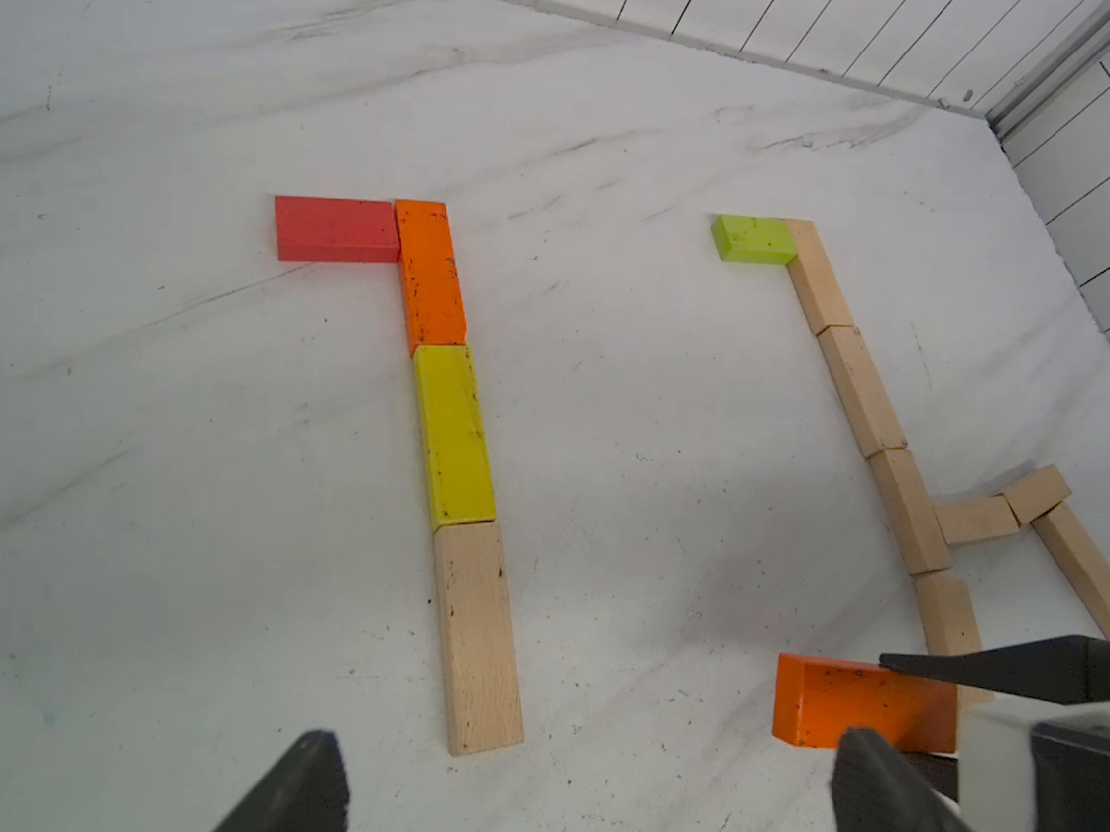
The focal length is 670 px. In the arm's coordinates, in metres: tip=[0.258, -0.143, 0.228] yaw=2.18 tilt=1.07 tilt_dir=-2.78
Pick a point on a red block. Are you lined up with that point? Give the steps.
Red block: pixel (326, 232)
Spot straight below the gripper: (356, 797)
Error right in the image ≈ -0.055 m
Error up in the image ≈ 0.235 m
Image right, in the arm's axes = (cos(yaw), sin(yaw)) = (cos(2.18), sin(2.18)) = (-0.572, 0.820)
Image up, in the arm's axes = (-sin(yaw), cos(yaw)) = (-0.820, -0.572)
Move = error right · image right + error up · image up = -0.055 · (-0.572, 0.820) + 0.235 · (-0.820, -0.572) = (-0.161, -0.180) m
New position = tip + move = (0.258, -0.143) + (-0.161, -0.180) = (0.097, -0.323) m
Distance to move = √((-0.161)² + (-0.180)²) = 0.241 m
Lined up (within 0.02 m)? 0.241 ≥ 0.02, so no
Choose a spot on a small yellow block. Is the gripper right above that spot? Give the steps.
Small yellow block: pixel (445, 364)
Spot straight below the gripper: (356, 797)
Error right in the image ≈ 0.013 m
Error up in the image ≈ 0.176 m
Image right, in the arm's axes = (cos(yaw), sin(yaw)) = (cos(2.18), sin(2.18)) = (-0.572, 0.820)
Image up, in the arm's axes = (-sin(yaw), cos(yaw)) = (-0.820, -0.572)
Move = error right · image right + error up · image up = 0.013 · (-0.572, 0.820) + 0.176 · (-0.820, -0.572) = (-0.152, -0.090) m
New position = tip + move = (0.258, -0.143) + (-0.152, -0.090) = (0.106, -0.233) m
Distance to move = √((-0.152)² + (-0.090)²) = 0.177 m
Lined up (within 0.02 m)? 0.177 ≥ 0.02, so no
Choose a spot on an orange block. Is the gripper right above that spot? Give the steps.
Orange block: pixel (432, 289)
Spot straight below the gripper: (356, 797)
Error right in the image ≈ 0.002 m
Error up in the image ≈ 0.217 m
Image right, in the arm's axes = (cos(yaw), sin(yaw)) = (cos(2.18), sin(2.18)) = (-0.572, 0.820)
Image up, in the arm's axes = (-sin(yaw), cos(yaw)) = (-0.820, -0.572)
Move = error right · image right + error up · image up = 0.002 · (-0.572, 0.820) + 0.217 · (-0.820, -0.572) = (-0.179, -0.122) m
New position = tip + move = (0.258, -0.143) + (-0.179, -0.122) = (0.079, -0.265) m
Distance to move = √((-0.179)² + (-0.122)²) = 0.217 m
Lined up (within 0.02 m)? 0.217 ≥ 0.02, so no
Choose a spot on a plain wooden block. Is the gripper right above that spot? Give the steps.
Plain wooden block: pixel (472, 582)
Spot straight below the gripper: (356, 797)
Error right in the image ≈ 0.036 m
Error up in the image ≈ 0.076 m
Image right, in the arm's axes = (cos(yaw), sin(yaw)) = (cos(2.18), sin(2.18)) = (-0.572, 0.820)
Image up, in the arm's axes = (-sin(yaw), cos(yaw)) = (-0.820, -0.572)
Move = error right · image right + error up · image up = 0.036 · (-0.572, 0.820) + 0.076 · (-0.820, -0.572) = (-0.083, -0.014) m
New position = tip + move = (0.258, -0.143) + (-0.083, -0.014) = (0.175, -0.157) m
Distance to move = √((-0.083)² + (-0.014)²) = 0.084 m
Lined up (within 0.02 m)? 0.084 ≥ 0.02, so no
